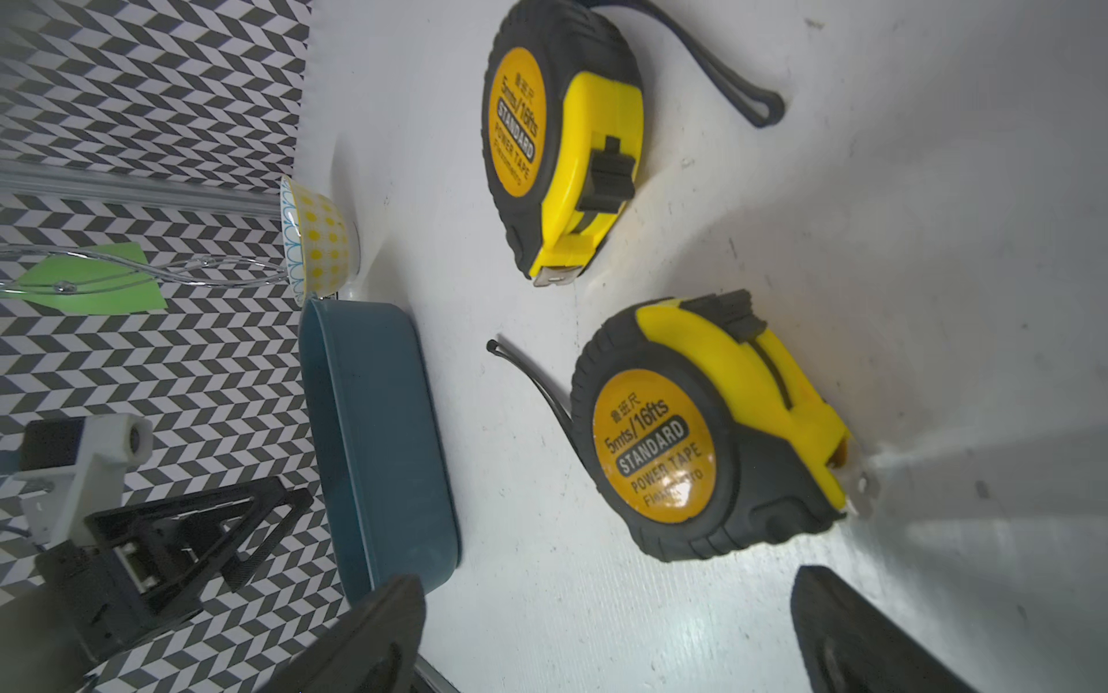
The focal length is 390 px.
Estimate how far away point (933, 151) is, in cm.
8.1
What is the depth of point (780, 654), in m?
0.119
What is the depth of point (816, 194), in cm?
9.7
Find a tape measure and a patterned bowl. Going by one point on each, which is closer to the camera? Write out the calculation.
Tape measure: at (702, 429), depth ~ 9.1 cm
Patterned bowl: at (321, 243), depth ~ 35.9 cm
Compare the depths: 9.1 < 35.9
Closer: tape measure
